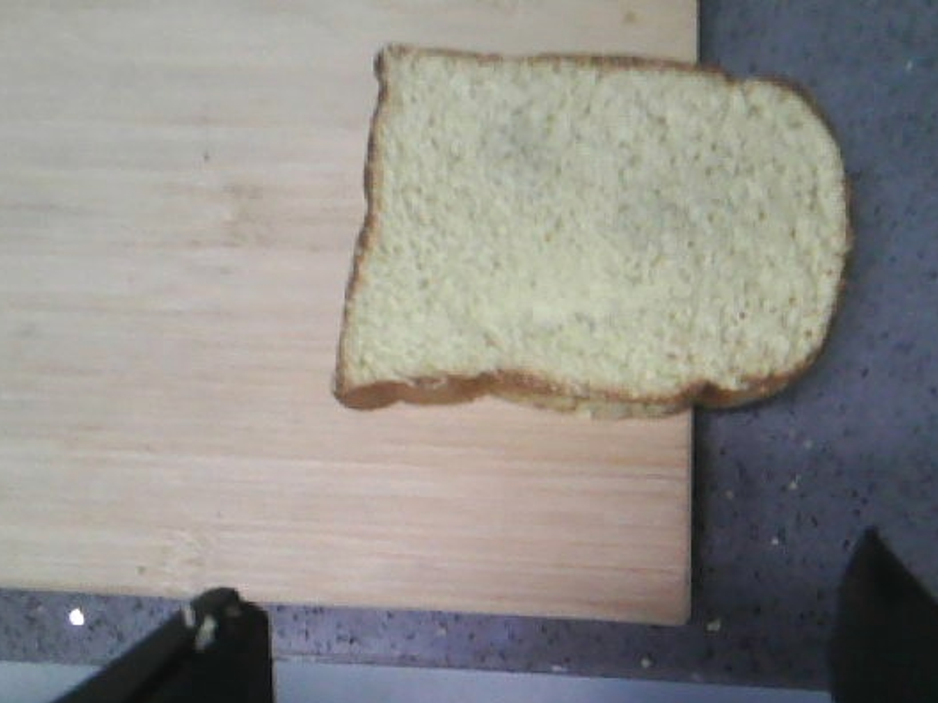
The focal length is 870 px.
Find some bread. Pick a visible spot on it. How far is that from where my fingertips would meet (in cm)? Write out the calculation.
Where the fingertips would meet: pixel (550, 645), depth ≈ 11.7 cm
Bread: pixel (601, 235), depth ≈ 25.1 cm
Ahead = object depth - fingertip depth = 25.1 - 11.7 = 13.4 cm
Right of the fingertips ≈ 1.8 cm
Down from the fingertips ≈ -8.1 cm
Total distance = √(ahead² + right² + down²) = √(13.4² + 1.8² + (-8.1)²) = 15.8 cm
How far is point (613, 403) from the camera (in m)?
0.24
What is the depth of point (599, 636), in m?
0.26
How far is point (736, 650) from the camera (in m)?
0.25
